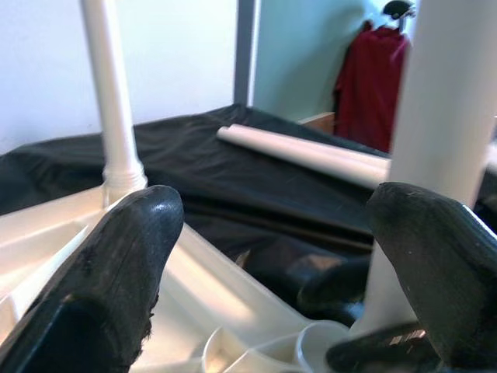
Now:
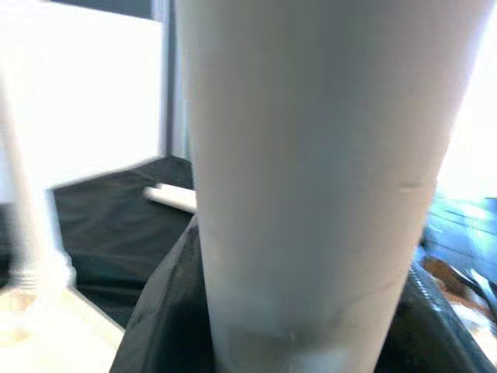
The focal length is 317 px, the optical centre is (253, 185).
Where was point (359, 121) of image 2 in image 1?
out of view
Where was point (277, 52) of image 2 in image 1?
out of view
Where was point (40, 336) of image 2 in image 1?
hidden
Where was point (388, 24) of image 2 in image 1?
out of view
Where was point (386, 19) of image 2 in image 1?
out of view
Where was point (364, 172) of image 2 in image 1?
out of view
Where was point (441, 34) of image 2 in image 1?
out of view
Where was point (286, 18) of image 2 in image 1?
out of view
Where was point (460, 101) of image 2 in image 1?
out of view
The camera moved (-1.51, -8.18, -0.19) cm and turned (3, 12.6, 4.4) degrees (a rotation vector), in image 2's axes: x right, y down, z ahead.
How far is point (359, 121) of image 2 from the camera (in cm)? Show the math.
Match in image 1: out of view, so can't triangulate
Depth by eye ~ 4.3 cm
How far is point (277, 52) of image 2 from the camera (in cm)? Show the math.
Match in image 1: out of view, so can't triangulate
Depth by eye ~ 4.1 cm
